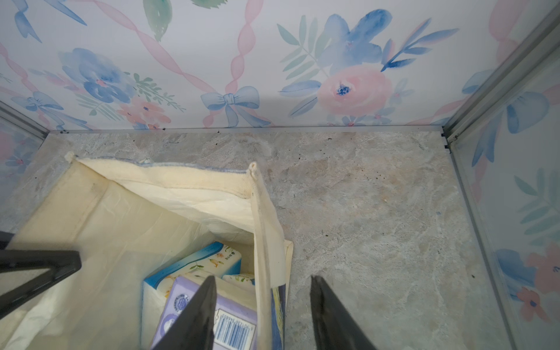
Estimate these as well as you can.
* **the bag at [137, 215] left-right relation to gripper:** left
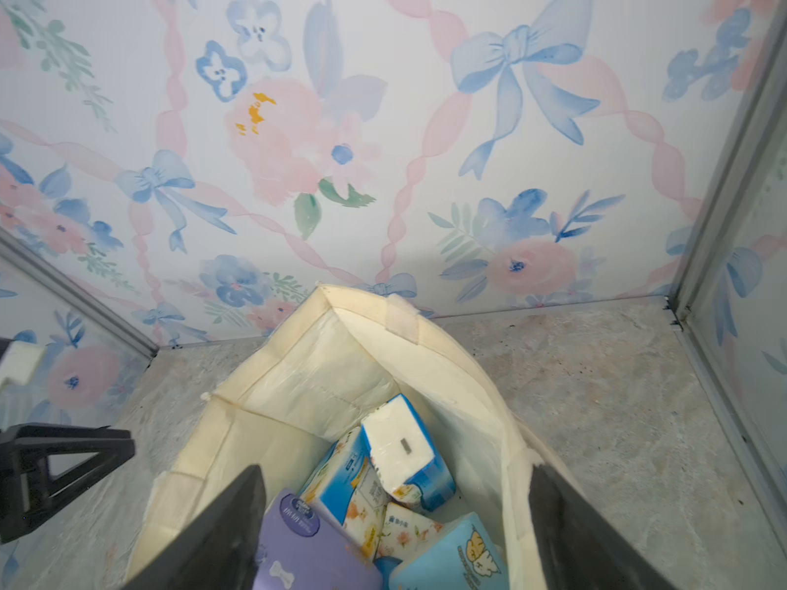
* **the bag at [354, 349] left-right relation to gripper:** left
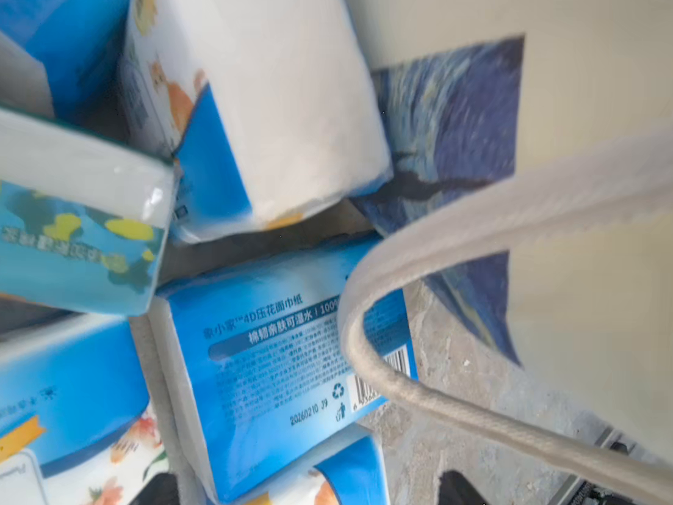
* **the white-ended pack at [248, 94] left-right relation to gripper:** left
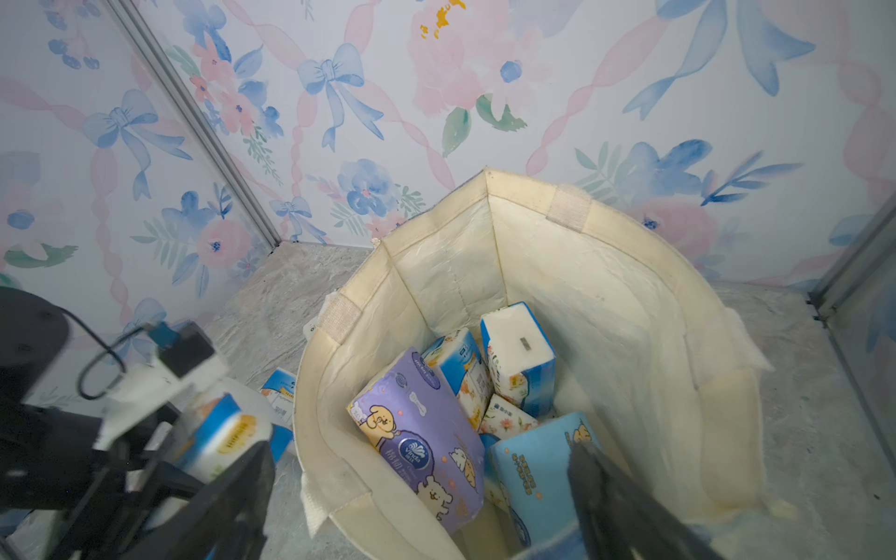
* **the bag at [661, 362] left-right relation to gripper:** right
